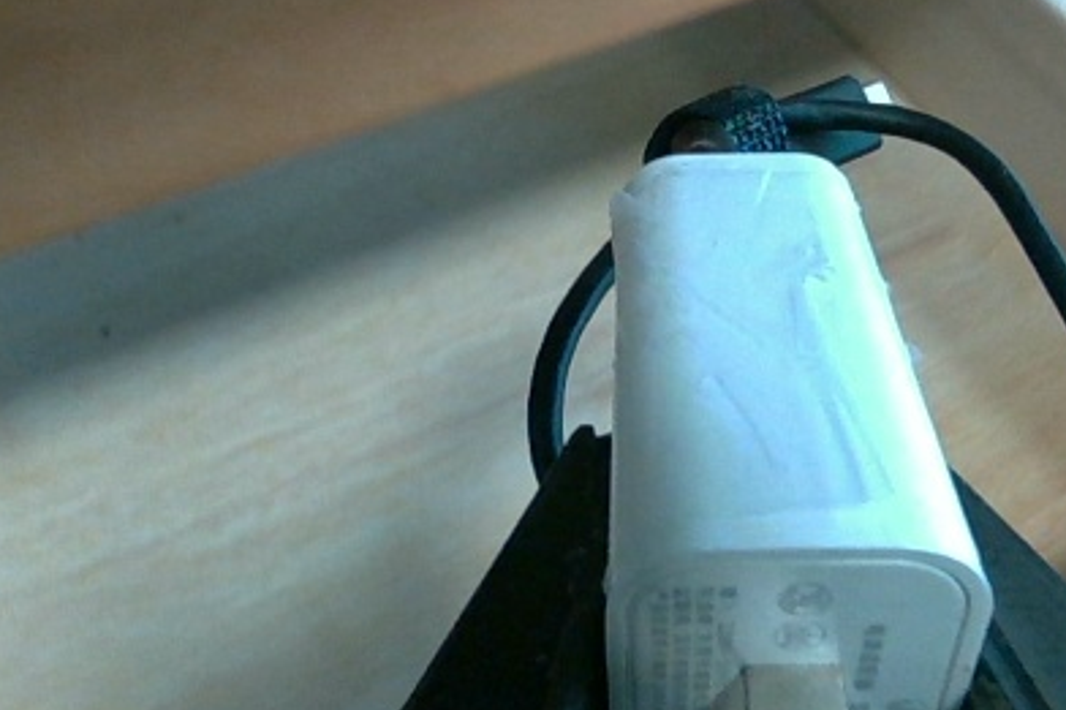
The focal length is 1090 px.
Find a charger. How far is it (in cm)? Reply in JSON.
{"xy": [800, 597], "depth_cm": 6.8}
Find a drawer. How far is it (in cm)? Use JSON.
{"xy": [129, 510], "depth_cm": 26.7}
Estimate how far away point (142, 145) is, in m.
0.173
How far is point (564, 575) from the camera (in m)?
0.074
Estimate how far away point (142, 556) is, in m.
0.263
